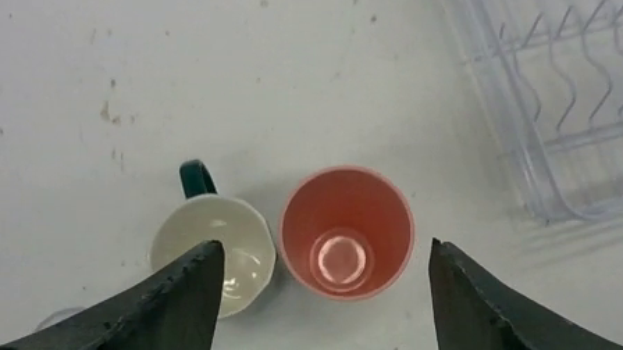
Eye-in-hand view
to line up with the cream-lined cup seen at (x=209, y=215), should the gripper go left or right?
left

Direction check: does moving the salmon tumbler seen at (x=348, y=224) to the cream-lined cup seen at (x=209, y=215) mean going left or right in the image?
left

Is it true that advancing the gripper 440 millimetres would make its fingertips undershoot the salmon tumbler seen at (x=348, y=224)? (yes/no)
no

